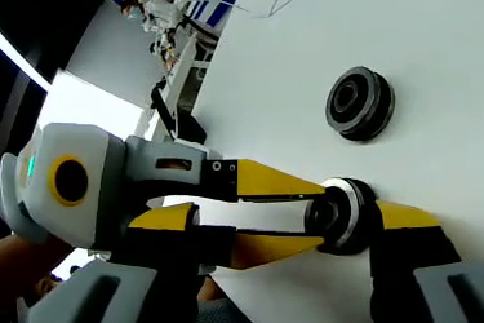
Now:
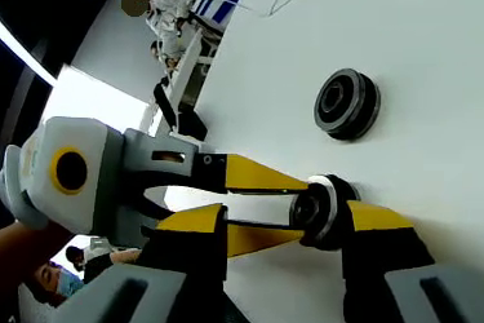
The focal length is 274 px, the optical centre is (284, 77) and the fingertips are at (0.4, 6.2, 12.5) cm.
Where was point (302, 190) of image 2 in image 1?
[319, 194]
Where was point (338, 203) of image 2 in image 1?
[359, 206]
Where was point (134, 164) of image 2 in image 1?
[138, 173]
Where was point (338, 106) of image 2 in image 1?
[352, 106]
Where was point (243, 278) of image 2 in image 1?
[253, 288]
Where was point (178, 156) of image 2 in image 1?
[185, 164]
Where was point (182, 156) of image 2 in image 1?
[189, 164]
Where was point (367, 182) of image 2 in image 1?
[385, 184]
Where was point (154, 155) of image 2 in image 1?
[158, 163]
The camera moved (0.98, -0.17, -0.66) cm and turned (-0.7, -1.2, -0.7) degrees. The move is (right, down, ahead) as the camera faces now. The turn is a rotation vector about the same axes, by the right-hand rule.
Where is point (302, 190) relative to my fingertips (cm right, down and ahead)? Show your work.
In image 1: (319, 194)
Lens distortion: small
With the camera's turn undone = (319, 194) rotated by (0.7, 1.2, 0.7) degrees = (323, 191)
Shift in x = 323 − 302 = 21 px
Pixels from centre = 323 − 284 = 39 px
Depth = (focal length × move right − pixels from centre × move ahead) ÷ shift = (274 × 0.98 − 39 × (-0.66)) ÷ 21 = (268.52 − (-25.74)) ÷ 21 = 294.26 ÷ 21 = 14.0 cm
Right of the camera ≈ 1.0 cm
Down from the camera ≈ 6.2 cm
Offset = (right, down, depth) − fingertips = (1.0, 6.2, 14.0) − (0.4, 6.2, 12.5) = (0.6, 0.0, 1.5) cm
If I closed now, would that point be between the fingertips? maybe
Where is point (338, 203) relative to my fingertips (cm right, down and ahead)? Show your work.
In image 1: (359, 206)
Lens distortion: too large to triangulate
Depth by eye ≈ 12.4 cm
Right of the camera ≈ 2.7 cm
Down from the camera ≈ 6.3 cm
Offset = (right, down, depth) − fingertips = (2.7, 6.3, 12.4) − (0.4, 6.2, 12.5) = (2.3, 0.1, -0.1) cm
If I closed now, would that point be between the fingertips? maybe
